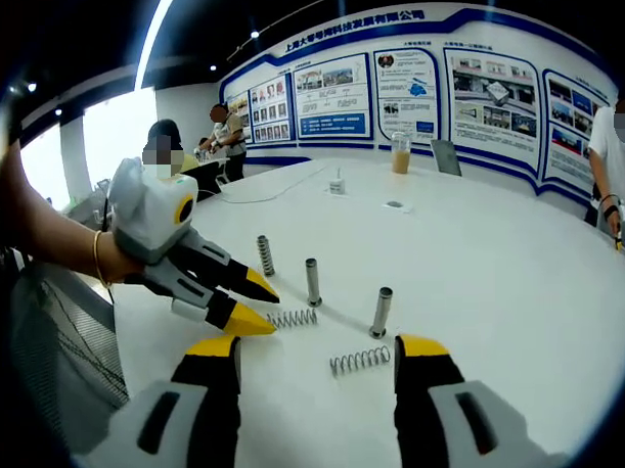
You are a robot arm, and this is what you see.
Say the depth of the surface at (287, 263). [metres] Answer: 0.315 metres
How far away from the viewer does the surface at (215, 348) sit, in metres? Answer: 0.084 metres
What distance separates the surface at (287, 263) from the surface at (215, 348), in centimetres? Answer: 23.1 centimetres
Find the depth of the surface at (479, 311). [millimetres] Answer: 186 millimetres
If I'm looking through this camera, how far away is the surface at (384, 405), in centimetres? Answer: 12.3 centimetres
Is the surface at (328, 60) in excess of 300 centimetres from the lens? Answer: no
